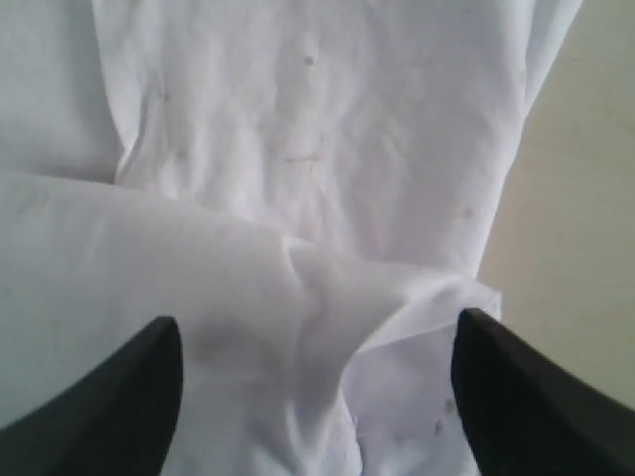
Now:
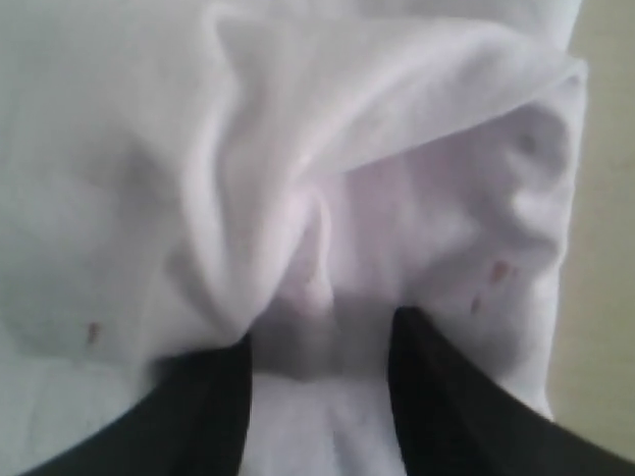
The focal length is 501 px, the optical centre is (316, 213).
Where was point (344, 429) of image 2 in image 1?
out of view
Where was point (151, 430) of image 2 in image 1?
on the gripper
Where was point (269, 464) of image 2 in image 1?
out of view
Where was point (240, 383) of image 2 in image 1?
on the gripper
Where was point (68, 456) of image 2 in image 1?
on the gripper
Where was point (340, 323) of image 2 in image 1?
out of view
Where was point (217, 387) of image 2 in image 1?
on the gripper
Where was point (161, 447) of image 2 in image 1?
on the gripper
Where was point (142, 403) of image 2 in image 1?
on the gripper
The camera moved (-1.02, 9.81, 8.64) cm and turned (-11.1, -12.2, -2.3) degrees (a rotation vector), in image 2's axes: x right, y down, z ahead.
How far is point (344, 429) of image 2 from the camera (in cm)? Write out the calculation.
Match in image 1: out of view, so can't triangulate
Depth ≈ 12.6 cm
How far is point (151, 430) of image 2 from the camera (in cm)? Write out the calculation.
Match in image 1: it moves with the camera, so can't triangulate
Depth ≈ 7.2 cm
